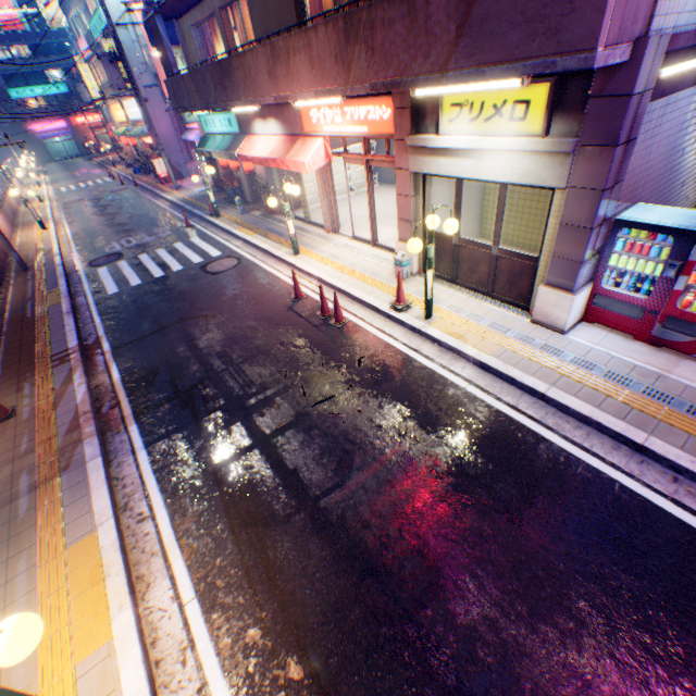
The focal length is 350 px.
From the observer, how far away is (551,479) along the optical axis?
4785mm

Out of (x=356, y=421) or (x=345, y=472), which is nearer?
(x=345, y=472)

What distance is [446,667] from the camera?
3.43 metres

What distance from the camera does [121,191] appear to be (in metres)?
27.3

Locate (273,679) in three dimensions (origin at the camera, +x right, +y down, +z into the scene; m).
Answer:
(-0.76, 3.36, 3.53)

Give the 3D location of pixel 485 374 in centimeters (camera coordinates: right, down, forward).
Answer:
(257, 50, 649)

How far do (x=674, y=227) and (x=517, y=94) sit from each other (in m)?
3.18

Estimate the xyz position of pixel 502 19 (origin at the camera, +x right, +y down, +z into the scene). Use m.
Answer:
(2.00, -4.25, 4.50)

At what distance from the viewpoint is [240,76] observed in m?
10.1

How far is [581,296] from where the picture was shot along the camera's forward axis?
646 centimetres

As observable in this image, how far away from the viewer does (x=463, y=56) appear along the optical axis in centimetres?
507

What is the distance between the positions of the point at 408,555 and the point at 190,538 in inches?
116

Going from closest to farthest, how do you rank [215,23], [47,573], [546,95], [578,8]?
[578,8] → [47,573] → [546,95] → [215,23]

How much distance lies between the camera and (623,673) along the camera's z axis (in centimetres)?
324

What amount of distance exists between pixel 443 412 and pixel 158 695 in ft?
16.1

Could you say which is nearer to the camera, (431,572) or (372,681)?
(372,681)

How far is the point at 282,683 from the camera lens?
11.5 ft

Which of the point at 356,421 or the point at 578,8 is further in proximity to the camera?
the point at 356,421

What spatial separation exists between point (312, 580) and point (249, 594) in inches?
30.1

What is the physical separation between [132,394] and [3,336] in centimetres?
582

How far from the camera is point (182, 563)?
453 cm

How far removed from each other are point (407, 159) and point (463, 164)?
5.17ft

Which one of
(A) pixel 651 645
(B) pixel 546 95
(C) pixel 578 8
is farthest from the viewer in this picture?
(B) pixel 546 95
